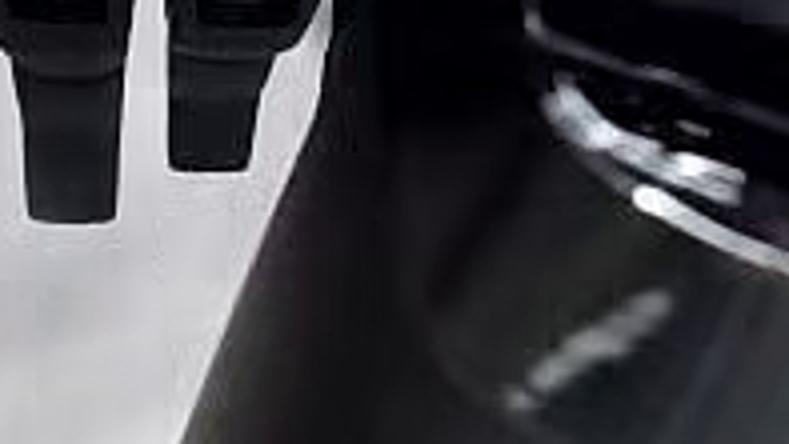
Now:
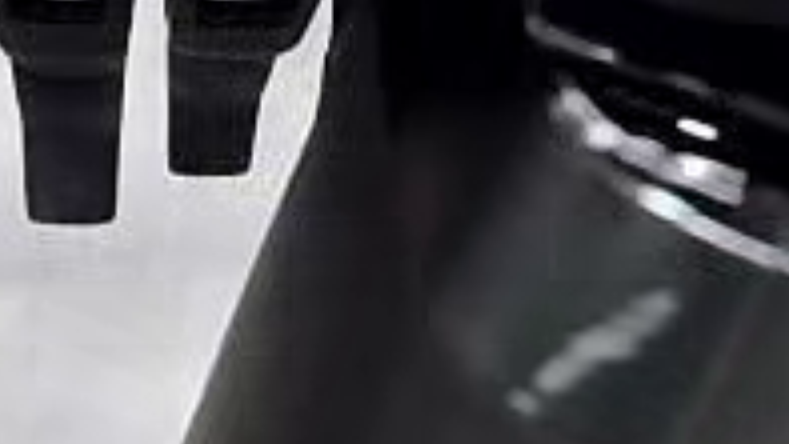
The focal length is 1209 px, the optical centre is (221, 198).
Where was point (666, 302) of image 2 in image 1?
on the gripper
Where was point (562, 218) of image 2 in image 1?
on the gripper
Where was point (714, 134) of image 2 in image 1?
on the gripper
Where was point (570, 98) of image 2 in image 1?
on the gripper
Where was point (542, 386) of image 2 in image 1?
on the gripper
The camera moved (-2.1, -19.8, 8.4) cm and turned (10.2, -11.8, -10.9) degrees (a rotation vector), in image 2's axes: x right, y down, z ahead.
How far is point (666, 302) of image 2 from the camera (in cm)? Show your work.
Same point in image 1: it moves with the camera, so can't triangulate
Estimated depth ≈ 5.7 cm
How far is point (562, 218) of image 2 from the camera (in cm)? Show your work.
Same point in image 1: it moves with the camera, so can't triangulate
Estimated depth ≈ 5.8 cm
